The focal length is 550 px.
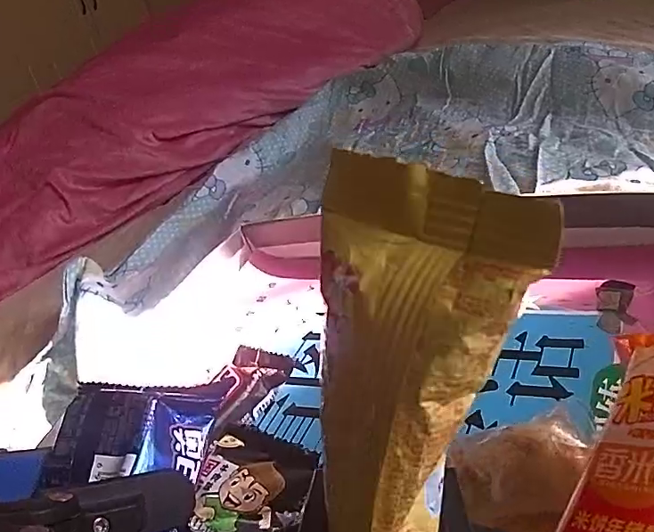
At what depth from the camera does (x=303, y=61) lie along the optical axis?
2.699 feet

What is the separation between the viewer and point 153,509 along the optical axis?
5.66 inches

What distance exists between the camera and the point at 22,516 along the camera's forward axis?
10.2 centimetres

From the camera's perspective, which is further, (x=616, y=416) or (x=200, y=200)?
(x=200, y=200)

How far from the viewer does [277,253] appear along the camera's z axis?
35.1 cm

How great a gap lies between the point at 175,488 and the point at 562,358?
14.9 cm

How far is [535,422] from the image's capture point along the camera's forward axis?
14.1cm

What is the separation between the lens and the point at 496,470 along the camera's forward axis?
0.130 metres

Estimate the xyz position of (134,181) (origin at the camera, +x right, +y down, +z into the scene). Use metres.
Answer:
(-0.241, -0.110, 0.656)

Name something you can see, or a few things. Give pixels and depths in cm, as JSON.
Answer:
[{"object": "yellow bag", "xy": [404, 398], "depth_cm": 7.7}]

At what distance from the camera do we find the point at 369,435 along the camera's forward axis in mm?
80

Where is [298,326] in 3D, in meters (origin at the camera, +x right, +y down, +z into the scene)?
(-0.015, 0.031, 0.283)

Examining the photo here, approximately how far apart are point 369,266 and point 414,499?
3.7cm

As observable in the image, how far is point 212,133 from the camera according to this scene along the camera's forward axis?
2.394 feet

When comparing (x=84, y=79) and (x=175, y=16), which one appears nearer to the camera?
(x=84, y=79)

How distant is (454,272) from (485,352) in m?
0.012

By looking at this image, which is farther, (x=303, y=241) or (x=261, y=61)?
(x=261, y=61)

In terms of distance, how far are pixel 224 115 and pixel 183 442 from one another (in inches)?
24.62
